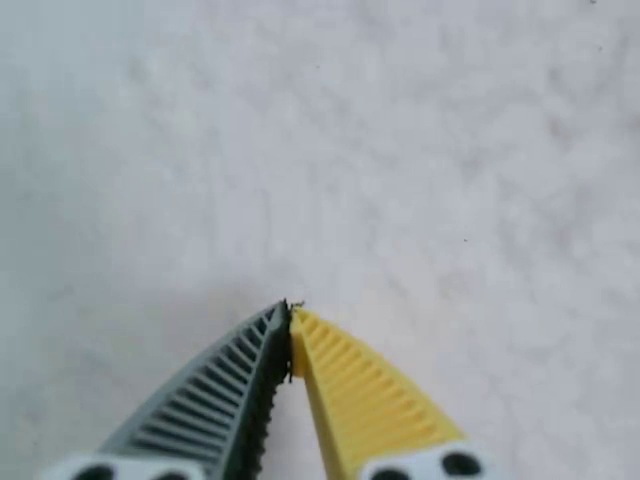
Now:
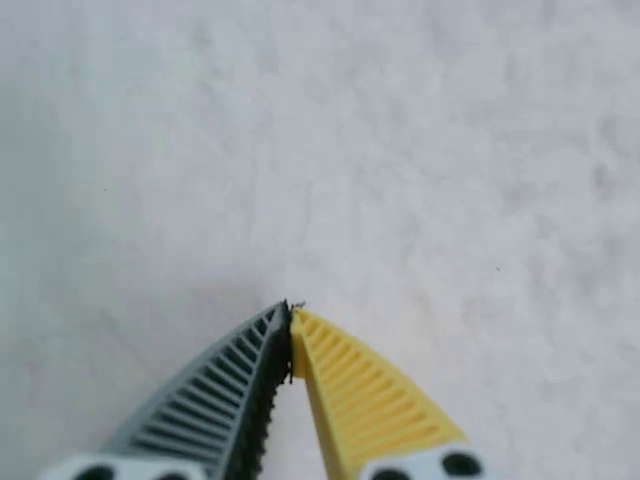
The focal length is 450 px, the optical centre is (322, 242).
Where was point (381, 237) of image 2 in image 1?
[346, 231]
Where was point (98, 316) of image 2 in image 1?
[84, 359]
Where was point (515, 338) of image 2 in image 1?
[496, 307]
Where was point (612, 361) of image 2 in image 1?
[600, 313]
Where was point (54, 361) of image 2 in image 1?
[50, 410]
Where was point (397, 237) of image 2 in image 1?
[362, 228]
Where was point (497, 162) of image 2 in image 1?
[449, 134]
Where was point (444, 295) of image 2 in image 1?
[418, 277]
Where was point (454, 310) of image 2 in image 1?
[430, 290]
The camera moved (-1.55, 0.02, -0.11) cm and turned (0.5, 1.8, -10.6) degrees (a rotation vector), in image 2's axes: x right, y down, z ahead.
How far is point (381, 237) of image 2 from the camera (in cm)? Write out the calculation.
In image 1: (346, 231)
Lens distortion: small
Corrected for the turn = (346, 231) rotated by (-0.5, -1.8, 10.6) degrees = (333, 238)
Shift in x = 333 - 381 = -48 px
Pixels from centre = 333 - 322 = 11 px
Depth = (focal length × move right - pixels from centre × move ahead) / shift = (450 × (-1.55) - 11 × (-0.11)) / (-48) = (-697.5 - (-1.21)) / (-48) = -696.29 / (-48) = 14.5 cm
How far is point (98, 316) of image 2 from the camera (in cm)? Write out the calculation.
In image 1: (84, 359)
Lens distortion: small
Corrected for the turn = (84, 359) rotated by (-0.5, -1.8, 10.6) degrees = (47, 317)
Shift in x = 47 - 98 = -51 px
Pixels from centre = 47 - 322 = -275 px
Depth = (focal length × move right - pixels from centre × move ahead) / shift = (450 × (-1.55) - (-275) × (-0.11)) / (-51) = (-697.5 - 30.25) / (-51) = -727.75 / (-51) = 14.3 cm
